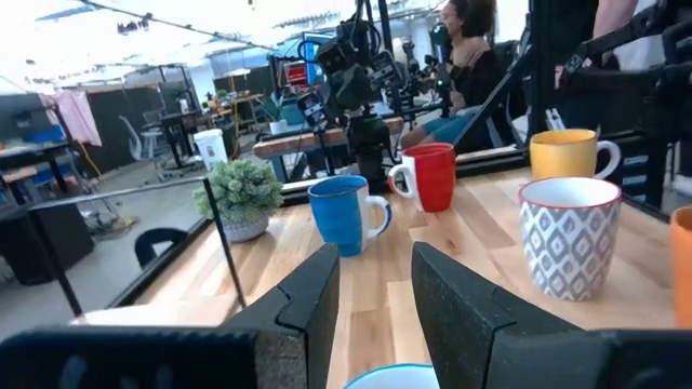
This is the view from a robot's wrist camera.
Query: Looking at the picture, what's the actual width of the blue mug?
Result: 11.5 centimeters
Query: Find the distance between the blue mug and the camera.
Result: 47.1 centimeters
